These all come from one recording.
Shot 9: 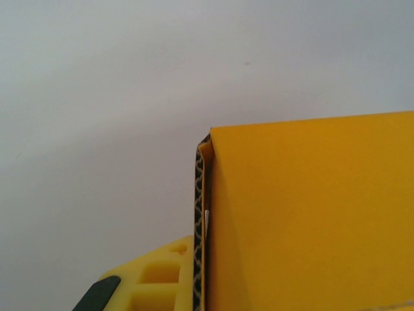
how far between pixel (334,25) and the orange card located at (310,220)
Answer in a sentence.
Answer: The vector from pixel (334,25) to the orange card located at (310,220) has a length of 343 millimetres.
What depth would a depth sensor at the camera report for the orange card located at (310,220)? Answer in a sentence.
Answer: The orange card located at (310,220) lies at roughly 67 millimetres from the camera.
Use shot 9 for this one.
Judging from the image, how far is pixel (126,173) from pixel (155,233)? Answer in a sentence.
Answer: The distance separating pixel (126,173) and pixel (155,233) is roughly 52 millimetres.
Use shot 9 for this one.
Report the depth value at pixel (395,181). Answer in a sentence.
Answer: In camera coordinates, pixel (395,181) has a depth of 73 millimetres.
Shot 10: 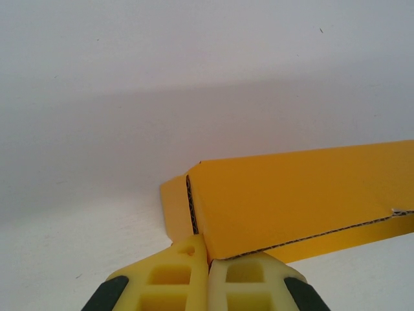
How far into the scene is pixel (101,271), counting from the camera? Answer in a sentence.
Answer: From the lens, pixel (101,271) is about 173 millimetres away.
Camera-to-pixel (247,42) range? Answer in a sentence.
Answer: In this image, the depth of pixel (247,42) is roughly 239 millimetres.
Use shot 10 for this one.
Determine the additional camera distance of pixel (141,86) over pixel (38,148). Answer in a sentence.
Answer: The depth gap between pixel (38,148) and the farther pixel (141,86) is 28 millimetres.
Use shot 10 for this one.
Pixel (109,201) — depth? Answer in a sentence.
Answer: Pixel (109,201) appears at a camera distance of 182 millimetres.
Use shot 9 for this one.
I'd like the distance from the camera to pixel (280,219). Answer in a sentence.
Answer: From where the picture was taken, pixel (280,219) is about 68 millimetres away.
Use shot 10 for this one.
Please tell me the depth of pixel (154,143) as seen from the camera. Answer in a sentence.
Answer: The camera is separated from pixel (154,143) by 198 millimetres.
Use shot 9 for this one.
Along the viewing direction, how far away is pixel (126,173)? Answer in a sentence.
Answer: The estimated depth of pixel (126,173) from the camera is 197 millimetres.
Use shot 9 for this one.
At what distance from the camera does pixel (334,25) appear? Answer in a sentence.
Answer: Measured from the camera, pixel (334,25) is 322 millimetres away.
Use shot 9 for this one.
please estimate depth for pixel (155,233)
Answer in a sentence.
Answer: Pixel (155,233) lies at roughly 179 millimetres from the camera.
